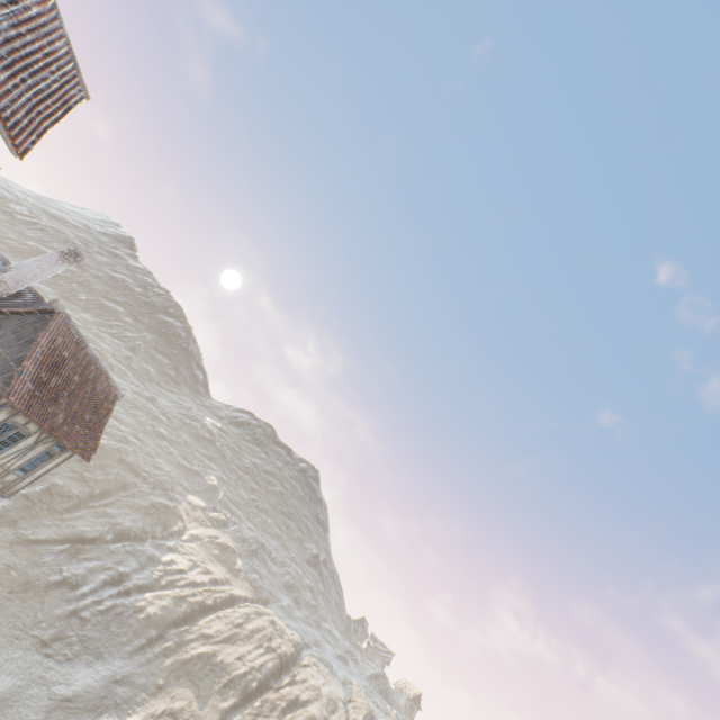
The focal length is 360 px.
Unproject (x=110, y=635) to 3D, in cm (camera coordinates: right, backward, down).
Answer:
(-1994, -2881, 2201)

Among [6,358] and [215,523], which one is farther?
[215,523]

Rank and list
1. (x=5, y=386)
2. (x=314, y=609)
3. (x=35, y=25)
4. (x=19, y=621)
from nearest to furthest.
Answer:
1. (x=35, y=25)
2. (x=5, y=386)
3. (x=19, y=621)
4. (x=314, y=609)

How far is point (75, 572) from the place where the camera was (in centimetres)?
3034

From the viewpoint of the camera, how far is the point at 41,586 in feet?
90.9

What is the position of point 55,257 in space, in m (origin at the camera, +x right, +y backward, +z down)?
(-12.81, -15.15, -4.33)

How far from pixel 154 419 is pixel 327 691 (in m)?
54.6

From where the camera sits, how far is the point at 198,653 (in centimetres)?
3262

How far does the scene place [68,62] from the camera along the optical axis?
34.2ft

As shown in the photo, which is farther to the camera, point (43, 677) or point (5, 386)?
point (43, 677)

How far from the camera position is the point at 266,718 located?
3119 cm

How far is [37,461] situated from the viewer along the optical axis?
1575cm

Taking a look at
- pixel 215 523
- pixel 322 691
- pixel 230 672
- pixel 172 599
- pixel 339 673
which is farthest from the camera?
pixel 215 523

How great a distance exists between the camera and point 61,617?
88.9 feet

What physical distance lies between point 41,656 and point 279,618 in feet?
97.1

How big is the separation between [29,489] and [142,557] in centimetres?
1248

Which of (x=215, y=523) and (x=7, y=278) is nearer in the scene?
(x=7, y=278)

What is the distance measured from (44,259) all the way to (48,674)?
27381 mm

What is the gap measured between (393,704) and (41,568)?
62.1 meters

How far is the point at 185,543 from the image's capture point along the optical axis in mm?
46750

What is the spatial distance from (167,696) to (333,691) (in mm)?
21123

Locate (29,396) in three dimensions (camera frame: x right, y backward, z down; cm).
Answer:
(-1187, -1295, 131)

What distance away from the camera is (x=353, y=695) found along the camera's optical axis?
150ft
